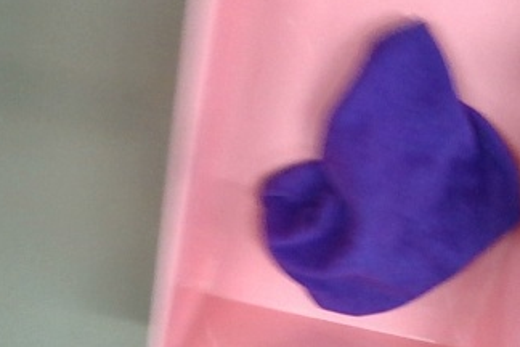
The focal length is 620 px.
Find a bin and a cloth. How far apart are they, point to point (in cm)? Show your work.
Bin: at (183, 163), depth ≈ 35.2 cm
Cloth: at (405, 177), depth ≈ 41.9 cm
Difference across the image ≈ 13.9 cm
Depth difference = 41.9 − 35.2 = 6.7 cm
Straight-line distance = √(difference across the image² + depth difference²) = √(13.9² + 6.7²) = 15.4 cm
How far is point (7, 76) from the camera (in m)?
0.44
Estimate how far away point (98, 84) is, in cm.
43.5
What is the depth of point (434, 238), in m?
0.44
